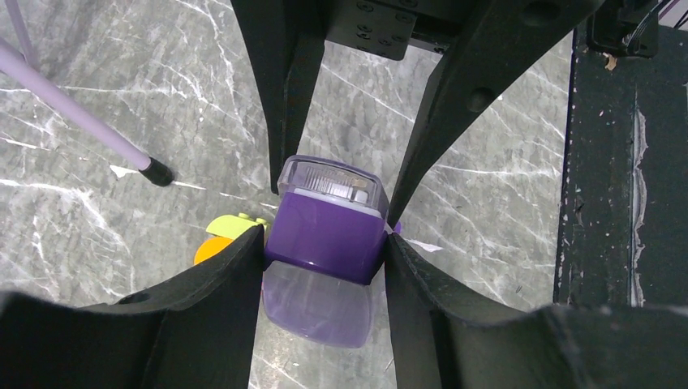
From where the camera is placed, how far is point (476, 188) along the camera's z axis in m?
0.334

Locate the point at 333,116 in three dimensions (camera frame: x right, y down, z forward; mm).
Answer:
(-10, -81, 354)

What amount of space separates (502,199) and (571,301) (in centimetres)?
10.5

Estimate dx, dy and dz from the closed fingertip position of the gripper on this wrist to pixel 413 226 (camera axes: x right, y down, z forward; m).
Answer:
(0.071, 0.010, 0.174)

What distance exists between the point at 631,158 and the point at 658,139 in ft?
0.119

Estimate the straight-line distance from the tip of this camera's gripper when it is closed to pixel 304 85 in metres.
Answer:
0.066

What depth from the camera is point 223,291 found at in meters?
0.087

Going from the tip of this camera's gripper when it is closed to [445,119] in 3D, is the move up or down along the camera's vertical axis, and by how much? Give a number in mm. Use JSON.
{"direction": "up", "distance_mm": 44}

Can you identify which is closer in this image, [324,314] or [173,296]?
[173,296]

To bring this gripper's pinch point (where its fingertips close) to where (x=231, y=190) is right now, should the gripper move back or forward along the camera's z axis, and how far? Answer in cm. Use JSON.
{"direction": "forward", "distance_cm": 18.2}

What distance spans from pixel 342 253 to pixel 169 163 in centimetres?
28.2

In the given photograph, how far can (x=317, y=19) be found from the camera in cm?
14.4

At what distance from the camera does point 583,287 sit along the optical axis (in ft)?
1.009

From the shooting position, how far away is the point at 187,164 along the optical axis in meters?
0.338

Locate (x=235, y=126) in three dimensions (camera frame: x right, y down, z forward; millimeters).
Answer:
(-107, -71, 350)

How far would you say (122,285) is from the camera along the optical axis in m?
0.305

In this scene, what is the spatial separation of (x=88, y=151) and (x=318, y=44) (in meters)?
0.303

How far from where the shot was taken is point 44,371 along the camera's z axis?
39 millimetres

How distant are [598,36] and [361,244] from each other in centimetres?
41.5

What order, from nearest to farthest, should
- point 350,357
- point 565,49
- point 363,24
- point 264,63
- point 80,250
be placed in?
1. point 264,63
2. point 363,24
3. point 350,357
4. point 80,250
5. point 565,49

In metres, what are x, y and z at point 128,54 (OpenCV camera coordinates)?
(-0.231, -0.153, 0.373)

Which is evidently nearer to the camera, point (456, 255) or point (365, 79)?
point (456, 255)

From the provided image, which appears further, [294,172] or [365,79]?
[365,79]

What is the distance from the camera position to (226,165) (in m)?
0.338

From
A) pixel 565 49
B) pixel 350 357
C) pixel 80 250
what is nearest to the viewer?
pixel 350 357

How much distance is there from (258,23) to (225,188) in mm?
241

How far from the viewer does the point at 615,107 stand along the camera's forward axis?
0.358m
